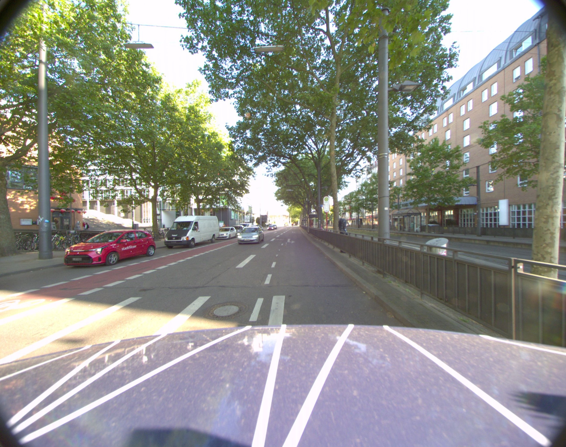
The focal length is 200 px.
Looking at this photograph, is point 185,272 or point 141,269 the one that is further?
point 141,269

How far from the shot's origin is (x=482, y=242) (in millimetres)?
14043

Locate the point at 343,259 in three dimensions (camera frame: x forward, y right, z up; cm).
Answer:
(817, 244, -139)

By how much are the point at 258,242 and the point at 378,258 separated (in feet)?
39.7

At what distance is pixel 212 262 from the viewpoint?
30.5 ft

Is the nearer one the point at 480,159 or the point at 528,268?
the point at 528,268

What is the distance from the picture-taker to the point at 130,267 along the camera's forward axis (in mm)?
8540

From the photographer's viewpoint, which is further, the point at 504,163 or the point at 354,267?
the point at 504,163

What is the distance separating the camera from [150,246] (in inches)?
424

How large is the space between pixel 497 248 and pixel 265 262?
14.8m

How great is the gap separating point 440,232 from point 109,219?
72.0 m

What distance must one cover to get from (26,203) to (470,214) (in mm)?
68298

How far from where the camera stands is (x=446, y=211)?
3809 cm

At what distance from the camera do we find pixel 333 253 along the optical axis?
9638mm

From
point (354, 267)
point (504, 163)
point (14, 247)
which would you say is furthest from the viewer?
point (504, 163)

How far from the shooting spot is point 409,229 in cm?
2875

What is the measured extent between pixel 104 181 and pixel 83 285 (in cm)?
2184

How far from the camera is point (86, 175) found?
64.3 feet

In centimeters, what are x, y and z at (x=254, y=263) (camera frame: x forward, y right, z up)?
(863, -130, -163)

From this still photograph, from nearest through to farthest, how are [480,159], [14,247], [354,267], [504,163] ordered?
[354,267] → [14,247] → [504,163] → [480,159]

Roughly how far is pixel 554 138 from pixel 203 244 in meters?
19.3

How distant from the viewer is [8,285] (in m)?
6.25

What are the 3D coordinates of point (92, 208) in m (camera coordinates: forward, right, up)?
(62.25, -60.09, 5.22)
